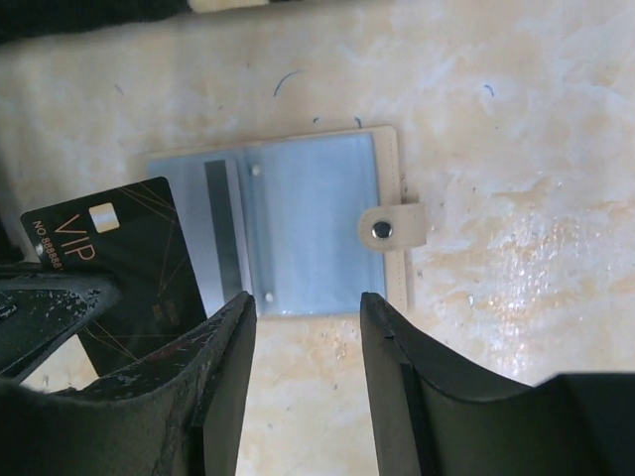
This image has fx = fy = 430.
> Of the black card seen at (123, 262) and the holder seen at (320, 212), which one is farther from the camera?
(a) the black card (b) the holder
(b) the holder
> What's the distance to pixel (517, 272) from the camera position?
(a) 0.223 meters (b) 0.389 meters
(a) 0.223 meters
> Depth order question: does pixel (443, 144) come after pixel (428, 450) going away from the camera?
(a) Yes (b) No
(a) Yes
